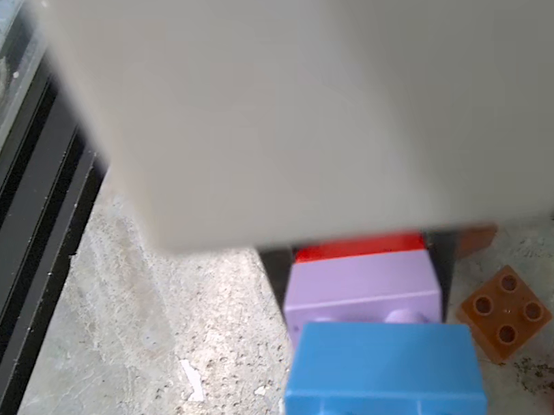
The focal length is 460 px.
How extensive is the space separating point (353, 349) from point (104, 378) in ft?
0.676

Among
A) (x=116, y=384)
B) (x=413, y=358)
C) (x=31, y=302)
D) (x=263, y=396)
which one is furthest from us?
(x=31, y=302)

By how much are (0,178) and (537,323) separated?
313 millimetres

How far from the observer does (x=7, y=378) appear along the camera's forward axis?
266mm

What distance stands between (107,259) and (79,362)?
5.3 cm

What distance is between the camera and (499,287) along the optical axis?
7.62 inches

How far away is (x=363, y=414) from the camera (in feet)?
0.238

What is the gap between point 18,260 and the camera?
29.2cm

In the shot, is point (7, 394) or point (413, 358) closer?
point (413, 358)

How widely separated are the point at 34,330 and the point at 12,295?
0.024 metres

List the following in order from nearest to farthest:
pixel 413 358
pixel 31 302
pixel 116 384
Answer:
pixel 413 358, pixel 116 384, pixel 31 302

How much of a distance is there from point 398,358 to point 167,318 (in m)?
0.195

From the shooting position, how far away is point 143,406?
9.50 inches

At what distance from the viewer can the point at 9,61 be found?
0.354 m

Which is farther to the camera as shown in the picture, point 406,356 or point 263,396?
point 263,396

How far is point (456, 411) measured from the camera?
0.225 ft

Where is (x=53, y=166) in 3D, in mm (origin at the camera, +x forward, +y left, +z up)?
(312, 126, 20)

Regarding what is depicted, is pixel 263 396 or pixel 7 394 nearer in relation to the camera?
pixel 263 396

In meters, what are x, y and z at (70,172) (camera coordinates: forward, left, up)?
(0.308, 0.116, 0.017)

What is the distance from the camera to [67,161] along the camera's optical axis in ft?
1.021

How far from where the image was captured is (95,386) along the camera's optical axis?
252 mm

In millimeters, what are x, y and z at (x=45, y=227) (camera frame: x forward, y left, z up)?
(297, 126, -13)
